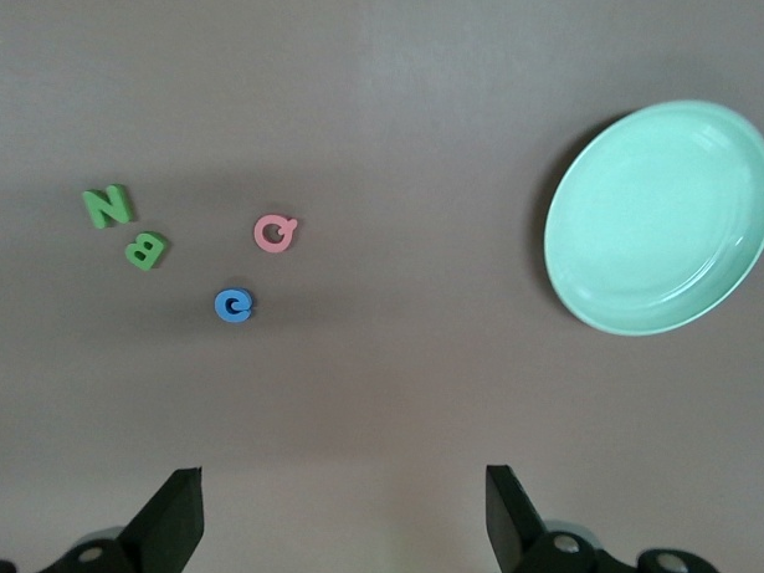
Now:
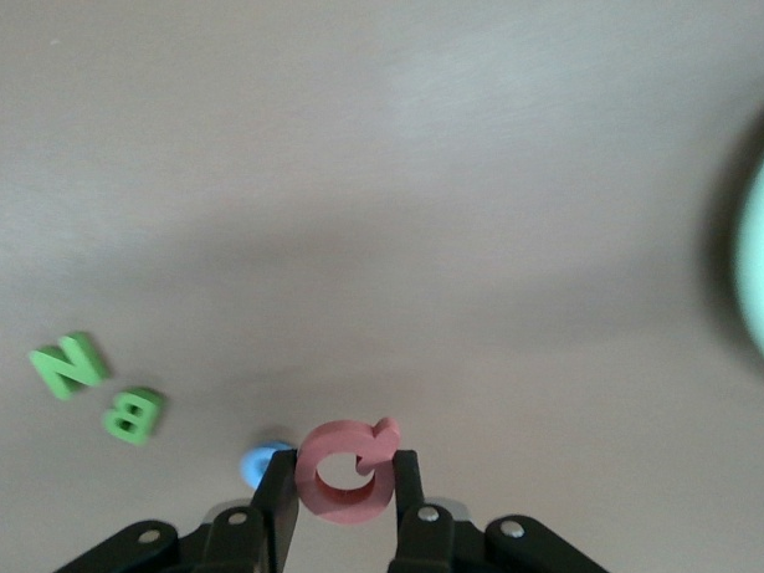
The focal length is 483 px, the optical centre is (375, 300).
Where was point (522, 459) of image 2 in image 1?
[399, 331]
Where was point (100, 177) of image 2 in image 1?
[157, 82]
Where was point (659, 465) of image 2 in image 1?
[484, 352]
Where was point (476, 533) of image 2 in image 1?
on the gripper
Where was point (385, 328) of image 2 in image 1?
[327, 225]
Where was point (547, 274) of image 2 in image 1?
[435, 210]
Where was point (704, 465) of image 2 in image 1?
[512, 357]
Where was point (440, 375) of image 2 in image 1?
[356, 263]
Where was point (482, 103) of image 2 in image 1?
[414, 93]
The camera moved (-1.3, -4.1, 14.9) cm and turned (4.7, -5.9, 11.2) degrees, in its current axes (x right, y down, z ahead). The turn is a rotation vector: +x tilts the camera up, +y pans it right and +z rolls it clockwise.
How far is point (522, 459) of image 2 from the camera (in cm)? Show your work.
Match in image 1: (399, 331)
Lens distortion: small
With the camera's turn undone = (399, 331) rotated by (-4.7, 5.9, -11.2) degrees = (459, 361)
Shift in y = 361 - 459 = -98 px
Pixels from centre = 361 - 300 = 61 px
Depth = (focal length · move down - pixels from centre · move ahead) / shift = (483 · (-4.1) - 61 · 14.9) / (-98) = (-1980.3 - 908.9) / (-98) = -2889.2 / (-98) = 29.5 cm
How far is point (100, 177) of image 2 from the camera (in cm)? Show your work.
Match in image 1: (157, 82)
Lens distortion: small
With the camera's turn undone = (157, 82) rotated by (-4.7, 5.9, -11.2) degrees = (188, 174)
Shift in x = 188 - 100 = 88 px
Pixels from centre = 188 - 375 = -187 px
Depth = (focal length · move right - pixels from centre · move ahead) / shift = (483 · (-1.3) - (-187) · 14.9) / 88 = (-627.9 - (-2786.3)) / 88 = 2158.4 / 88 = 24.5 cm
